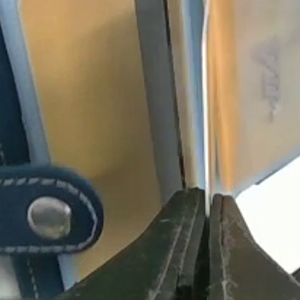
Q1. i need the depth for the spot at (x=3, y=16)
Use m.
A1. It's 0.134m away.

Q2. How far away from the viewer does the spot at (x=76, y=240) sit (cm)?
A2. The depth is 12.1cm.

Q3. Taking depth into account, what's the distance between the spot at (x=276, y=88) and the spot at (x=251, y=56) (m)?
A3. I get 0.020m.

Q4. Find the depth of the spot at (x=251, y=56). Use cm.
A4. The depth is 19.3cm.

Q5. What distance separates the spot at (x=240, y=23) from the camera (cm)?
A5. 18.5cm or so.

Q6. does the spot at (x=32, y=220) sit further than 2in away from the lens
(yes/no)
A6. Yes.

